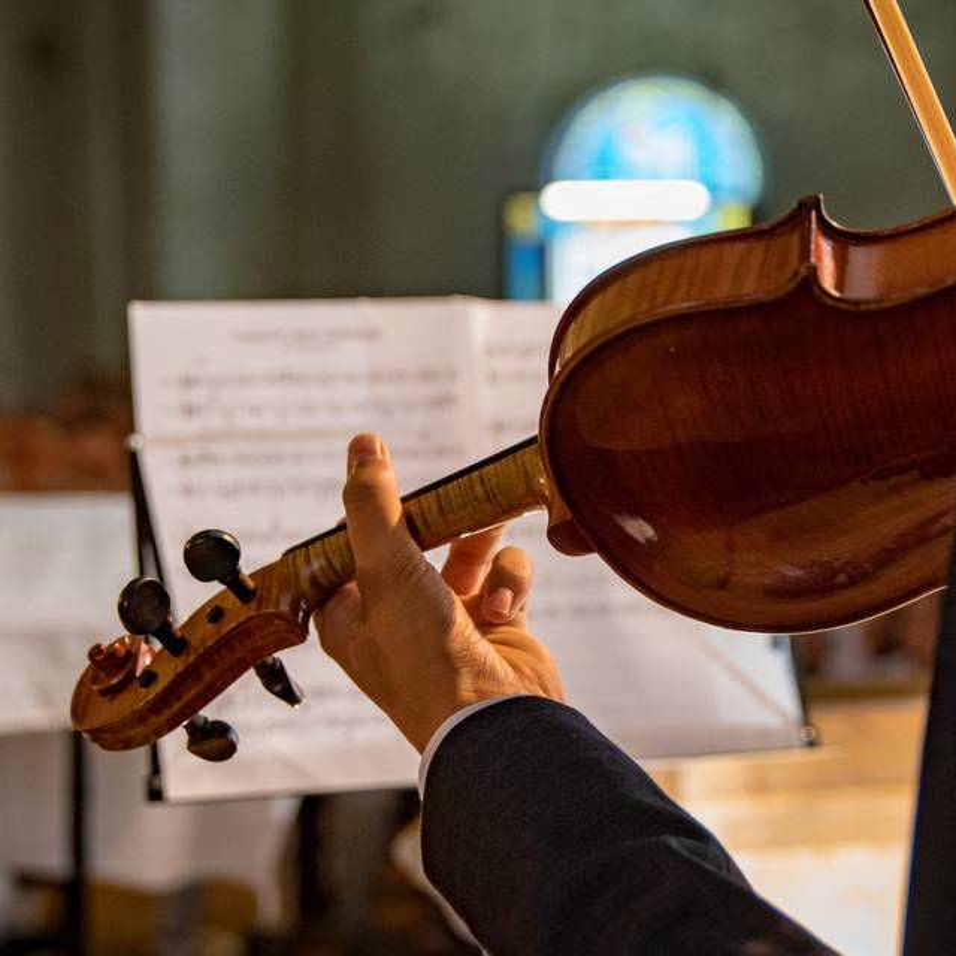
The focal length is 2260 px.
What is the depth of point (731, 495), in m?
0.93
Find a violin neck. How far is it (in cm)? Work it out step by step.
Position in the image: (432, 516)
Opposite edges: (292, 578), (542, 468)
Span in the image = √((542 - 292)² + (578 - 468)²) = 273 px
Actual span ≈ 12.4 cm
Distance from the camera = focal length × actual span / span in the image = 2260 × 12.4 / 273 = 102.7 cm
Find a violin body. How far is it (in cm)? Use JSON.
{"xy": [777, 413], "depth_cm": 90.2}
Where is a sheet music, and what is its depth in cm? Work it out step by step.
Position in the image: (433, 418)
Opposite edges: (135, 341), (798, 741)
Span in the image = √((798 - 135)² + (741 - 341)²) = 774 px
Actual span ≈ 49.4 cm
Distance from the camera = focal length × actual span / span in the image = 2260 × 49.4 / 774 = 144.2 cm
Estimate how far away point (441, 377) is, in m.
1.47
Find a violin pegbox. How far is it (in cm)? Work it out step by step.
Position in the image: (190, 653)
Opposite edges: (85, 734), (292, 575)
Span in the image = √((292 - 85)² + (734 - 575)²) = 261 px
Actual span ≈ 12.2 cm
Distance from the camera = focal length × actual span / span in the image = 2260 × 12.2 / 261 = 105.6 cm
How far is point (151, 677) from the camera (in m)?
1.06
